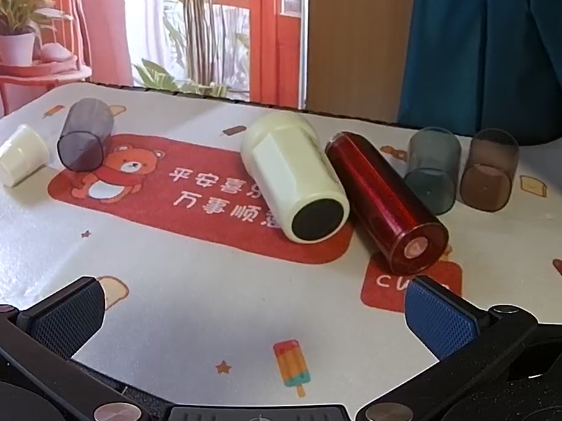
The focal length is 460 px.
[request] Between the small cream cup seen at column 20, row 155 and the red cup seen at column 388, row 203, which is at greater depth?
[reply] the small cream cup
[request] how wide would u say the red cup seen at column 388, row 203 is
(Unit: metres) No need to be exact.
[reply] 0.06 m
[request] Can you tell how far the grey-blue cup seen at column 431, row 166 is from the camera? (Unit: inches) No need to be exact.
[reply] 19 in
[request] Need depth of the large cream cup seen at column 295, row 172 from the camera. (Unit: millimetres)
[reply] 446 mm
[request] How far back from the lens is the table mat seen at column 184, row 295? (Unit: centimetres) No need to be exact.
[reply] 40 cm
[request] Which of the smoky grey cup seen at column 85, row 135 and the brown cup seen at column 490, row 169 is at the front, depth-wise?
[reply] the brown cup
